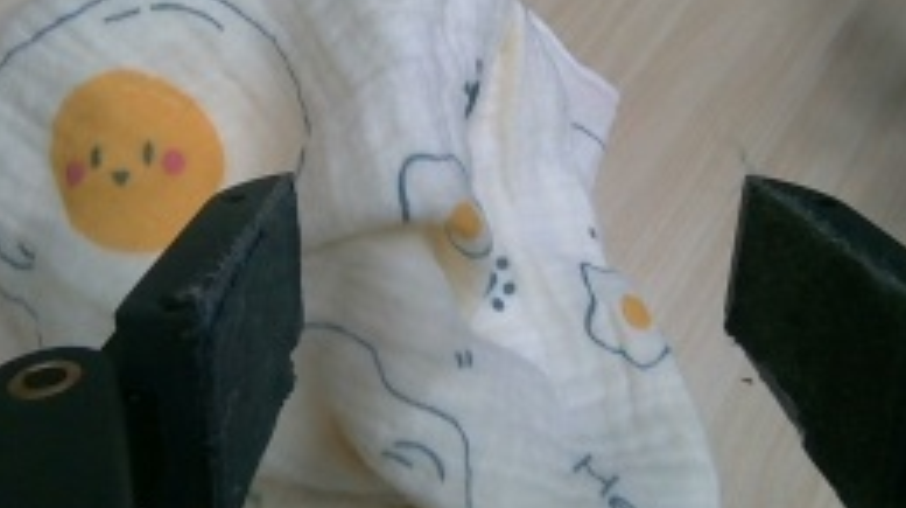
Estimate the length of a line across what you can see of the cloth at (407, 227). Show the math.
Actual span ≈ 16.4 cm
Opposite edges: (35, 4), (686, 394)
Span in pixels = √((686 − 35)² + (394 − 4)²) = 759 px
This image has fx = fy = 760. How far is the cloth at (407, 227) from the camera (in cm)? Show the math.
Distance from the camera = focal length × actual span ÷ span in pixels = 760 × 16.4 ÷ 759 = 16.4 cm
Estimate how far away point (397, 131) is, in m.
0.14
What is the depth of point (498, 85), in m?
0.19
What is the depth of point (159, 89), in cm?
14.3
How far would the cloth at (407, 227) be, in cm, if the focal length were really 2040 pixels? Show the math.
Distance from the camera = focal length × actual span ÷ span in pixels = 2040 × 16.4 ÷ 759 = 44.1 cm
